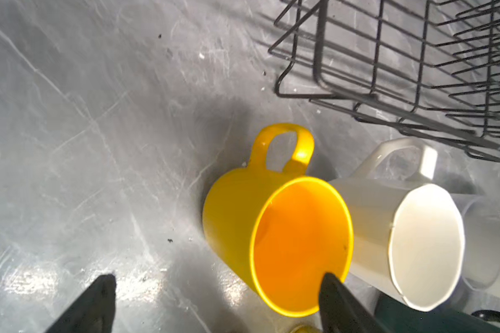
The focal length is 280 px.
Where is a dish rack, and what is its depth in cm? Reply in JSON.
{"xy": [432, 23], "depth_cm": 38.1}
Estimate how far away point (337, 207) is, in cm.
19.5
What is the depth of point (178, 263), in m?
0.246
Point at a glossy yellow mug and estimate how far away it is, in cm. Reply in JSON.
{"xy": [300, 223], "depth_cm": 23.3}
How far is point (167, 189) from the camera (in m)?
0.244
